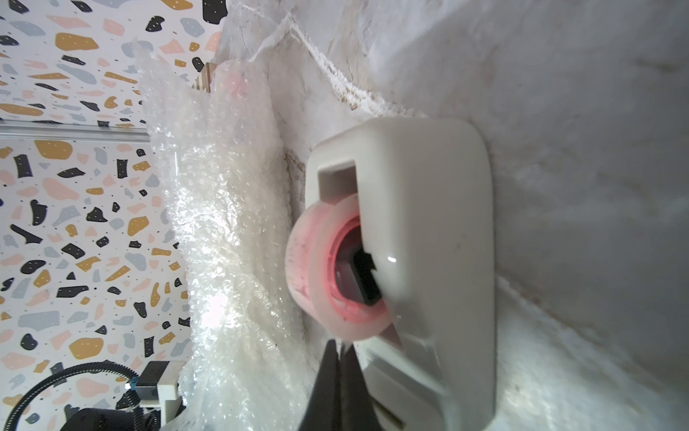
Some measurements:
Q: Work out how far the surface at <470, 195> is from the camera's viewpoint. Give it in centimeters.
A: 8.1cm.
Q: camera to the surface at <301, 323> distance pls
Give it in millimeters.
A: 223mm.
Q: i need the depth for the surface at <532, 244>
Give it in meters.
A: 0.082m.
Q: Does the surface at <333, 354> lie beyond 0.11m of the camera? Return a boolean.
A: False
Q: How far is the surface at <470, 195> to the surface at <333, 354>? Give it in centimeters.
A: 6.9cm.
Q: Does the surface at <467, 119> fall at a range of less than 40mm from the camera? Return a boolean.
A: False
